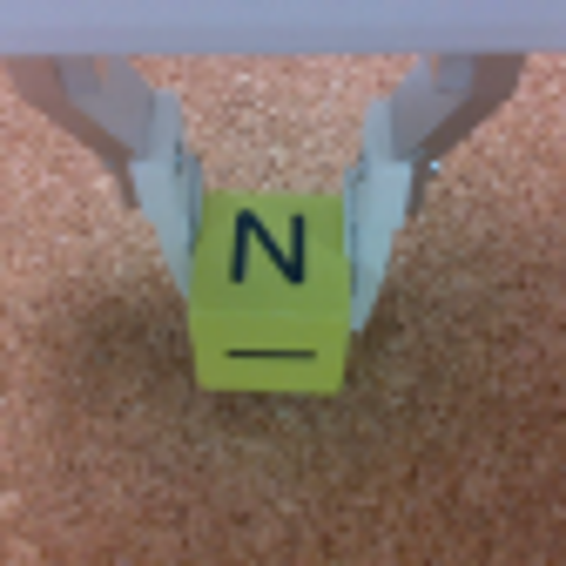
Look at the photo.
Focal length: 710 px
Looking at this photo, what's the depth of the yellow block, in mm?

156 millimetres

